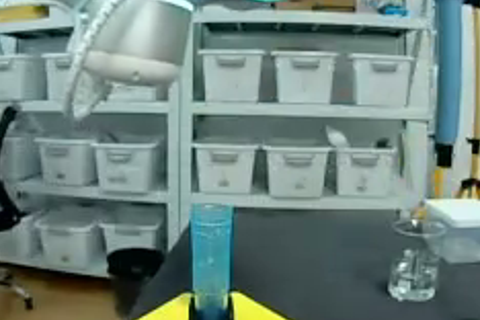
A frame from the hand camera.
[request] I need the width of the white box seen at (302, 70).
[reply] 24.0 cm wide.
